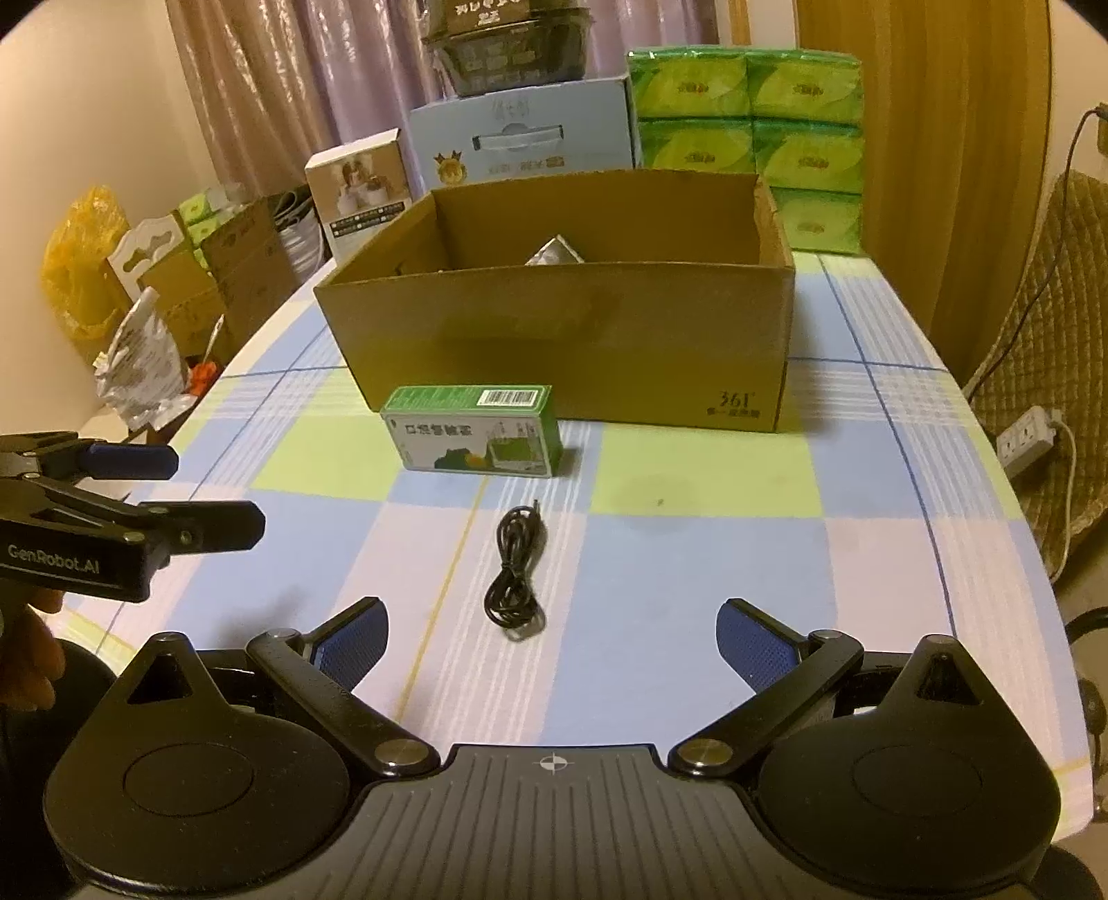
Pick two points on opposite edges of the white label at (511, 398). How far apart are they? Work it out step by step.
Actual size ~ 3.8 cm
Edge pixels: (478, 398), (536, 398)
Size in pixels = 536 - 478 = 58 px
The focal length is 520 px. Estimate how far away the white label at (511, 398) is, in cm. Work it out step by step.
Distance from the camera = focal length * actual size / size in pixels = 520 * 3.8 / 58 = 34.1 cm
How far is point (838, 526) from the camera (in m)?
0.281
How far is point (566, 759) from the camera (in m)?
0.057
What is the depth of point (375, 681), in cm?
25.8
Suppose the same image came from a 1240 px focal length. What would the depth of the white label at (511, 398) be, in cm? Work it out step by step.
Distance from the camera = focal length * actual size / size in pixels = 1240 * 3.8 / 58 = 81.2 cm
